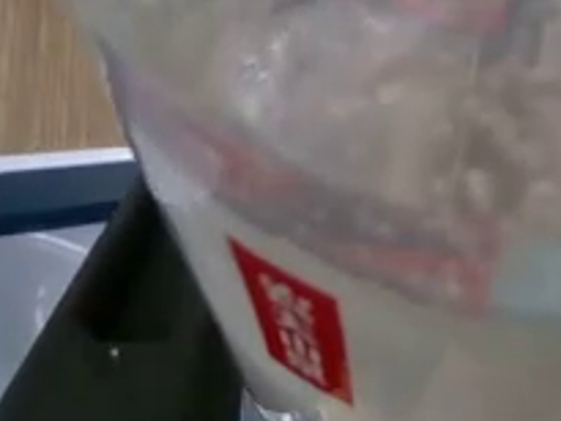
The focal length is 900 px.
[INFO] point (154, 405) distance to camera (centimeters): 8.0
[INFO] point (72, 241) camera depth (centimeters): 18.6
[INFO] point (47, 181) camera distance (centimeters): 18.5
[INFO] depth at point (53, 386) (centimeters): 8.2
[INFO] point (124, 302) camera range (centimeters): 9.0
